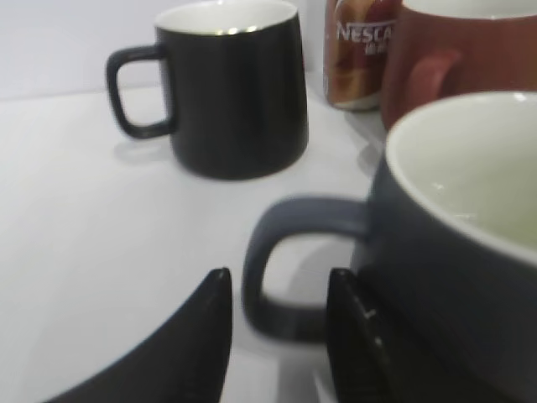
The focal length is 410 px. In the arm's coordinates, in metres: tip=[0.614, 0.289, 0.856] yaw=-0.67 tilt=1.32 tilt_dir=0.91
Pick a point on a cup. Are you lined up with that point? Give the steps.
Cup: pixel (228, 54)
Spot straight below the gripper: (279, 376)
Error right in the image ≈ -0.022 m
Error up in the image ≈ 0.128 m
Image right, in the arm's axes = (cos(yaw), sin(yaw)) = (cos(-0.67), sin(-0.67)) = (0.784, -0.621)
Image up, in the arm's axes = (-sin(yaw), cos(yaw)) = (0.621, 0.784)
Move = error right × image right + error up × image up = -0.022 × (0.784, -0.621) + 0.128 × (0.621, 0.784) = (0.062, 0.114) m
Target = tip + move = (0.614, 0.289) + (0.062, 0.114) = (0.676, 0.403) m
Length of the move = √(0.062² + 0.114²) = 0.130 m
Lined up (within 0.02 m)? 0.130 ≥ 0.02, so no
